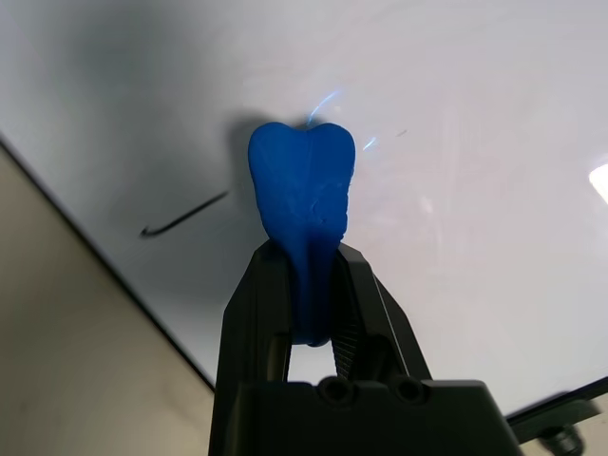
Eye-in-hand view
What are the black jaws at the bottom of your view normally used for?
Gripping and holding objects
Taking 2.1 inches as the threshold, is the eraser located at (302, 195) beyond it from the camera? Answer in JSON.
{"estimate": true}
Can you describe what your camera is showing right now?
My black gripper is holding a soft-looking blue object over a glossy white surface that has a dark hooked line and a few small blue marks on it.
How far is the point at (230, 408) from where the picture was taken (inches)? Answer in JSON.
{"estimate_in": 2.7}
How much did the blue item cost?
I can't tell its price from a photo.
